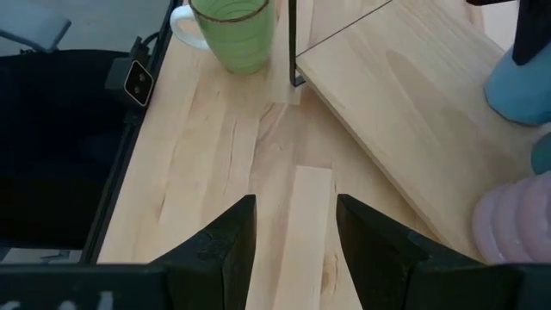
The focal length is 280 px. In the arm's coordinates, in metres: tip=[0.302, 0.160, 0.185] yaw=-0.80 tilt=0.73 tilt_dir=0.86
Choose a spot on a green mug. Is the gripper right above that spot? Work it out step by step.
Green mug: pixel (236, 21)
Going straight down, the gripper lands at: (298, 241)
Error right in the image ~ -0.055 m
Error up in the image ~ 0.197 m
Image right, in the arm's axes = (cos(yaw), sin(yaw)) = (cos(-0.80), sin(-0.80)) = (0.697, -0.717)
Image up, in the arm's axes = (-sin(yaw), cos(yaw)) = (0.717, 0.697)
Move = error right * image right + error up * image up = -0.055 * (0.697, -0.717) + 0.197 * (0.717, 0.697) = (0.103, 0.177) m
New position = tip + move = (0.302, 0.160) + (0.103, 0.177) = (0.405, 0.337) m
Length of the move = sqrt(0.103**2 + 0.177**2) = 0.205 m
Lined up (within 0.02 m)? 0.205 >= 0.02, so no
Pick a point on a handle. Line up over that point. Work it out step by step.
Handle: pixel (182, 13)
Going straight down, the gripper lands at: (298, 241)
Error right in the image ~ -0.117 m
Error up in the image ~ 0.228 m
Image right, in the arm's axes = (cos(yaw), sin(yaw)) = (cos(-0.80), sin(-0.80)) = (0.697, -0.717)
Image up, in the arm's axes = (-sin(yaw), cos(yaw)) = (0.717, 0.697)
Move = error right * image right + error up * image up = -0.117 * (0.697, -0.717) + 0.228 * (0.717, 0.697) = (0.082, 0.243) m
New position = tip + move = (0.302, 0.160) + (0.082, 0.243) = (0.384, 0.403) m
Length of the move = sqrt(0.082**2 + 0.243**2) = 0.256 m
Lined up before the move (within 0.02 m)? 0.256 >= 0.02, so no
